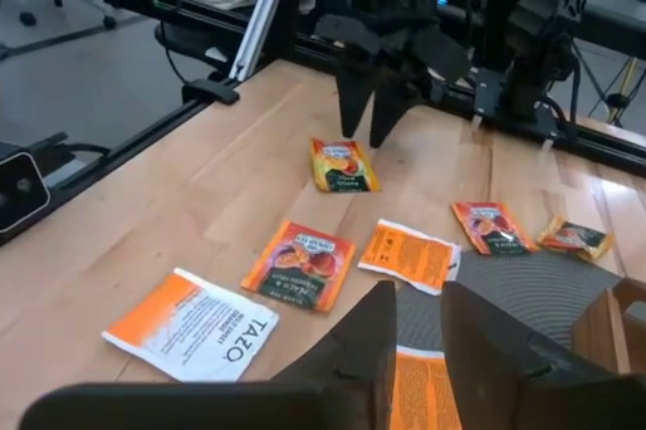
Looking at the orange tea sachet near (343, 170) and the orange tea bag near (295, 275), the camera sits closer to the orange tea bag.
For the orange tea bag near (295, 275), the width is 6cm.
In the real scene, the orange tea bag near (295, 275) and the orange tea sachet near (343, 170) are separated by 15cm, point to point.
